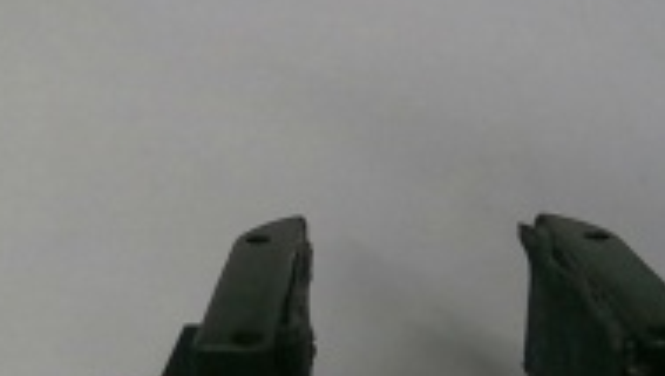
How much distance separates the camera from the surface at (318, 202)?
14 cm
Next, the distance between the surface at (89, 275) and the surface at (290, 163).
4 cm
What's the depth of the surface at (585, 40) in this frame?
15 cm
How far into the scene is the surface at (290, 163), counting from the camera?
14 cm
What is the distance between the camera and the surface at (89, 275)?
13 cm
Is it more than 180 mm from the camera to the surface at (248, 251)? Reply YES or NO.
NO
